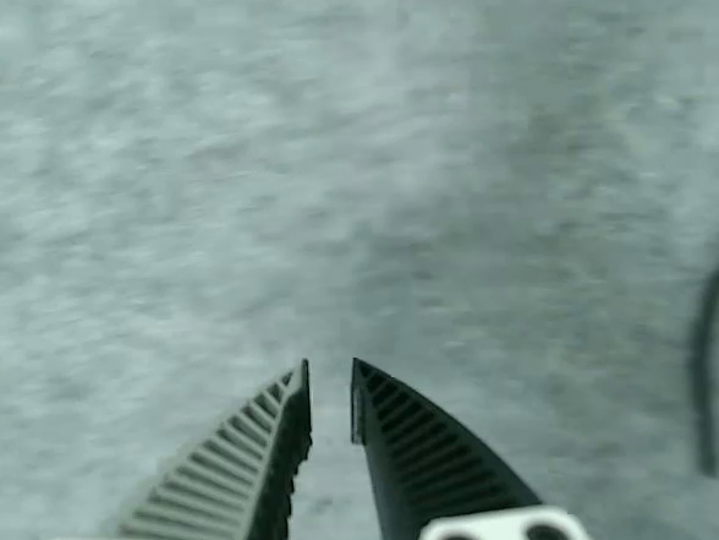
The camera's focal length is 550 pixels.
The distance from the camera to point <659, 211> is 14.8 cm.
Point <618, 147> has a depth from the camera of 14.7 cm.
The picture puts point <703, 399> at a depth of 14.8 cm.
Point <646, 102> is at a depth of 14.7 cm.
